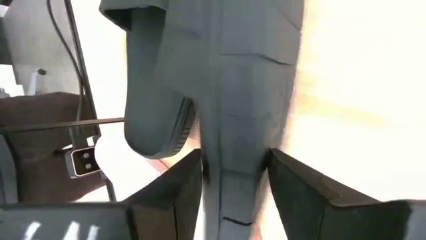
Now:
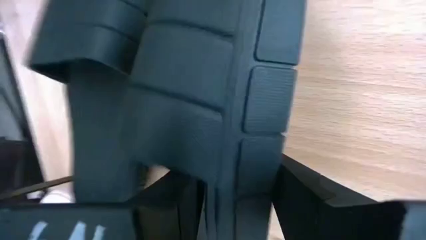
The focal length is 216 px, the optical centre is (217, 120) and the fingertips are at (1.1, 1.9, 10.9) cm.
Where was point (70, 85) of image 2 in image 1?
[128, 33]
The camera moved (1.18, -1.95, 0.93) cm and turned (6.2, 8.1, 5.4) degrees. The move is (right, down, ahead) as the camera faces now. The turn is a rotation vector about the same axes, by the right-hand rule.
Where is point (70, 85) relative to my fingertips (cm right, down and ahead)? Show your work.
Same point in image 1: (128, 33)
Lens distortion: small
With the camera's turn undone = (128, 33) rotated by (-6.2, -8.1, -5.4) degrees = (87, 64)
Disparity in y = 64 − 85 = -21 px
Pixels from centre = 64 − 120 = -56 px
Depth = (focal length × move down − pixels from centre × move ahead) ÷ disparity = (216 × (-1.95) − (-56) × 0.93) ÷ (-21) = (-421.2 − (-52.08)) ÷ (-21) = -369.12 ÷ (-21) = 17.6 cm
Right of the camera = (x − centre x) × depth ÷ focal length = (70 − 217) × 17.6 ÷ 216 = -12.0 cm
Down from the camera = (y − centre y) × depth ÷ focal length = (85 − 120) × 17.6 ÷ 216 = -2.9 cm
Offset = (right, down, depth) − fingertips = (-12.0, -2.9, 17.6) − (1.1, 1.9, 10.9) = (-13.1, -4.8, 6.7) cm
Would closing now pinch that exact spot? no
